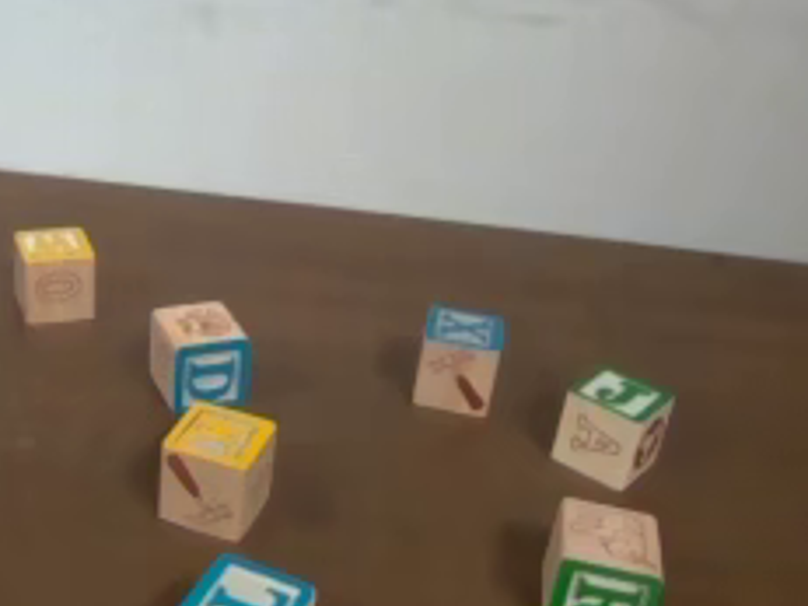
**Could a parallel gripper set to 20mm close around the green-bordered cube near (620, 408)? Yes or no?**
No

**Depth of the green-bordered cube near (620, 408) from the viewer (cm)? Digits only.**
42.0

